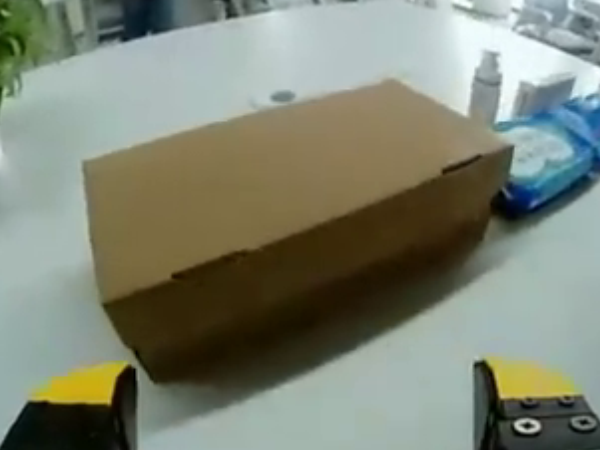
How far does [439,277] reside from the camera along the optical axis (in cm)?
31.4

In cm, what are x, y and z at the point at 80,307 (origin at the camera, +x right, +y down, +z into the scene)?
(-17.4, 7.0, 30.1)

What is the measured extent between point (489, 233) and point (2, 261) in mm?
460

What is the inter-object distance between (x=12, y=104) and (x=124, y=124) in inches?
13.96

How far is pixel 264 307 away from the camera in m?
0.253

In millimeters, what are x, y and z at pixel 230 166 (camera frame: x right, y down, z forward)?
(-47, -39, 279)

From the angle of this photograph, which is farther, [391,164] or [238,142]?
[238,142]

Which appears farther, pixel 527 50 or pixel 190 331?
pixel 527 50

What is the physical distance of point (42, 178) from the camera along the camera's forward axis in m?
0.450

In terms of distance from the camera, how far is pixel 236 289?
0.756 ft

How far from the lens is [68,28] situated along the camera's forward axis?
8.295 ft

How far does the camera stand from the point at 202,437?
22.5cm

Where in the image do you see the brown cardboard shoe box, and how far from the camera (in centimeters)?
(292, 216), 23.6 centimeters

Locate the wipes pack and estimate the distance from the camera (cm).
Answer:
(561, 136), 40.2 cm

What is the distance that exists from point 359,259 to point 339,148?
80 mm

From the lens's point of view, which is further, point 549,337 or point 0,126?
point 0,126

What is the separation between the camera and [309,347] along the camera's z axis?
0.273 meters

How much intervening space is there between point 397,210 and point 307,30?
764 millimetres

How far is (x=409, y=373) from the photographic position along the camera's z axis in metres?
0.253
